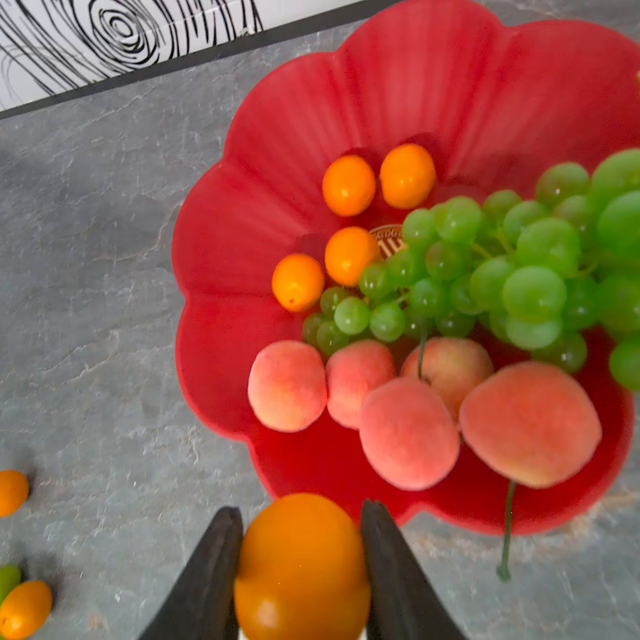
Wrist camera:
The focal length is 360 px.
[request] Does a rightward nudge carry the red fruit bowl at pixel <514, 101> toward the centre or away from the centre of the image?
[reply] away from the centre
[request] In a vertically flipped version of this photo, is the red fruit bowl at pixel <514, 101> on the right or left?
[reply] right
